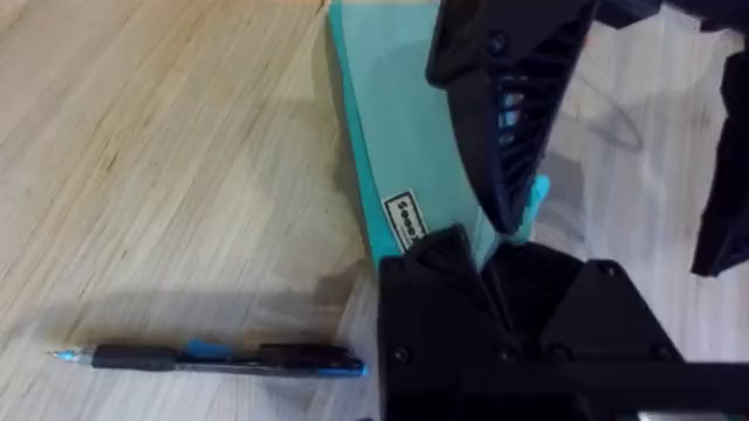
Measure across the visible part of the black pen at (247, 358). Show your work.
True size ≈ 14.5 cm
Edges: (54, 355), (362, 361)
Size in pixels = √((362 − 54)² + (361 − 355)²) = 308 px
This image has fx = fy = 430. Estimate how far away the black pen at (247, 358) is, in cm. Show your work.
Depth = focal length × true size ÷ size in pixels = 430 × 14.5 ÷ 308 = 20.2 cm
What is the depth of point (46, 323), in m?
0.200
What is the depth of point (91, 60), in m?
0.245
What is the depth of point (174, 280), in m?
0.222
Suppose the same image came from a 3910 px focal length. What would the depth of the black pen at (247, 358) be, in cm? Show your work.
Depth = focal length × true size ÷ size in pixels = 3910 × 14.5 ÷ 308 = 184.1 cm
